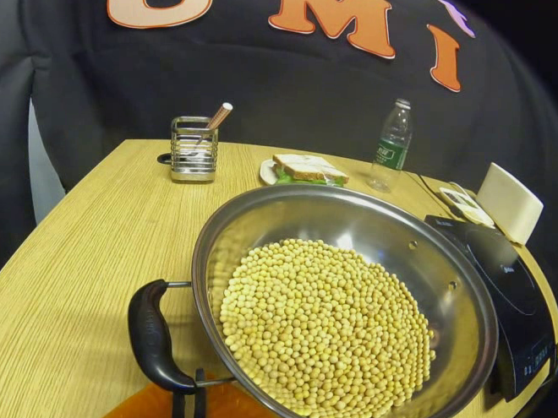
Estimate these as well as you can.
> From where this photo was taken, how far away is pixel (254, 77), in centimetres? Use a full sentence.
Along the camera's viewing axis, pixel (254, 77) is 63.2 centimetres out.
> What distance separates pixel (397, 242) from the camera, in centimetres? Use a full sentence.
Pixel (397, 242) has a depth from the camera of 30.8 centimetres.
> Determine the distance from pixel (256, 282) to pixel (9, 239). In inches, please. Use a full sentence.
The 3D distance between pixel (256, 282) and pixel (9, 239) comes to 25.8 inches.
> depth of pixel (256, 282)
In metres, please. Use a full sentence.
In camera coordinates, pixel (256, 282) has a depth of 0.234 metres.
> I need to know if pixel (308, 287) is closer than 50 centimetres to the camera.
yes
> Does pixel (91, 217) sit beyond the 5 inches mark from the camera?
yes
